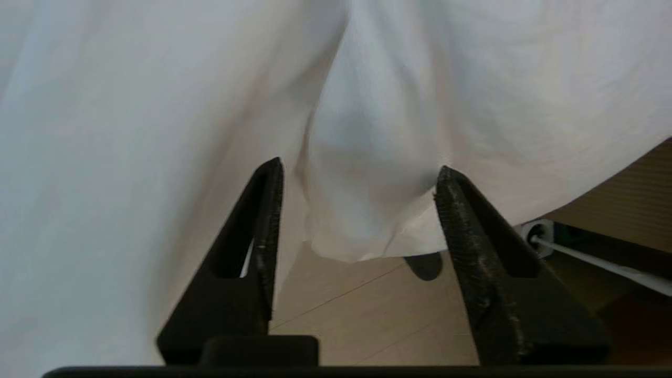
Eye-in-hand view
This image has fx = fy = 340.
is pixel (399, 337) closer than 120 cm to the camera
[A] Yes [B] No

A

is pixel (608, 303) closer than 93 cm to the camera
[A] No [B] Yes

B

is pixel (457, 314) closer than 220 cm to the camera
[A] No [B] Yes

B

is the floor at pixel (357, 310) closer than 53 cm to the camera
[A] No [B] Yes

A

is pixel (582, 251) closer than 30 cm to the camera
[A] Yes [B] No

B

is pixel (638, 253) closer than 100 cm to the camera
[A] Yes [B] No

A

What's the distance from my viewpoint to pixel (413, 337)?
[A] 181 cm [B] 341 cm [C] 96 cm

C

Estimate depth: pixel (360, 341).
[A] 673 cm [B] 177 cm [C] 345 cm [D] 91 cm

D

